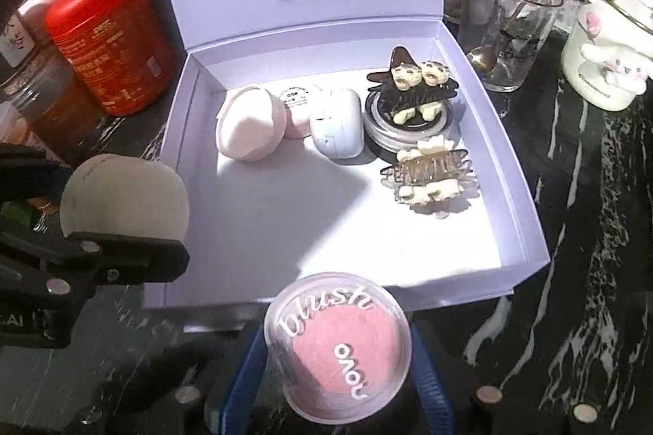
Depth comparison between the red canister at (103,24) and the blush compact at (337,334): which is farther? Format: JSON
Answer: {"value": "red canister"}
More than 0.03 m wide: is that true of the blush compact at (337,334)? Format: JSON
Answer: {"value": true}
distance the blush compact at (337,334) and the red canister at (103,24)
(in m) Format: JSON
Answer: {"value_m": 0.293}
